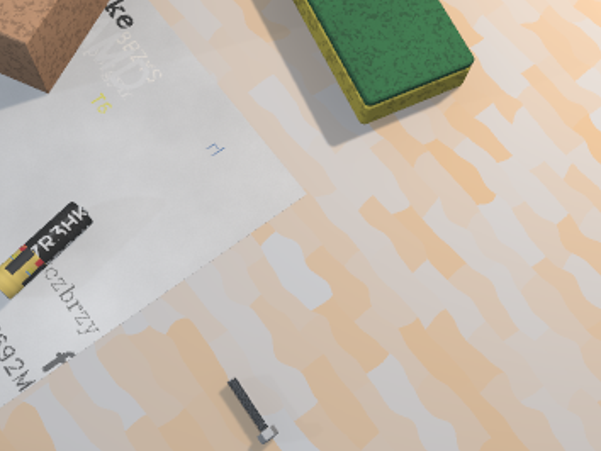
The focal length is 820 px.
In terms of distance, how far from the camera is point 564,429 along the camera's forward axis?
381mm

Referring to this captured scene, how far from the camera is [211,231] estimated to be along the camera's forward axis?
1.320ft

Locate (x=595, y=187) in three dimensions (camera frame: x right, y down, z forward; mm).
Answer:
(156, -20, 424)

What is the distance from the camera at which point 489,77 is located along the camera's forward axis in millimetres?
442

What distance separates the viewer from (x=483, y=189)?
16.50 inches

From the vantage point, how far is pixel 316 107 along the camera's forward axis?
1.406 ft

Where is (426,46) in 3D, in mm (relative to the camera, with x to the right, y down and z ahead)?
(65, -92, 414)

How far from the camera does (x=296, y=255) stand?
401 mm

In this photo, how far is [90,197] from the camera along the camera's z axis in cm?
40.4

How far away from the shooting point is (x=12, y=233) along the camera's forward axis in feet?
1.299

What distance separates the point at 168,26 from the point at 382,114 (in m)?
0.124
